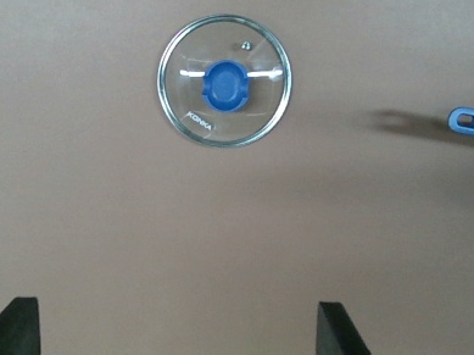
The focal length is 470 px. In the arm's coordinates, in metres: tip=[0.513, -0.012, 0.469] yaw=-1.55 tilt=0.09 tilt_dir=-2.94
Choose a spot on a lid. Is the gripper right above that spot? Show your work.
Lid: pixel (223, 82)
Spot straight below the gripper: (195, 136)
Gap right in the image ≈ 0.035 m
Gap up in the image ≈ 0.071 m
Image right, in the arm's axes = (cos(yaw), sin(yaw)) = (cos(-1.55), sin(-1.55)) = (0.021, -1.000)
Image up, in the arm's axes = (-sin(yaw), cos(yaw)) = (1.000, 0.021)
Move = gap right × image right + gap up × image up = 0.035 × (0.021, -1.000) + 0.071 × (1.000, 0.021) = (0.072, -0.034) m
Target = tip + move = (0.513, -0.012) + (0.072, -0.034) = (0.585, -0.046) m
Length of the move = √(0.072² + (-0.034)²) = 0.080 m
Lined up (within 0.02 m)? 0.080 ≥ 0.02, so no
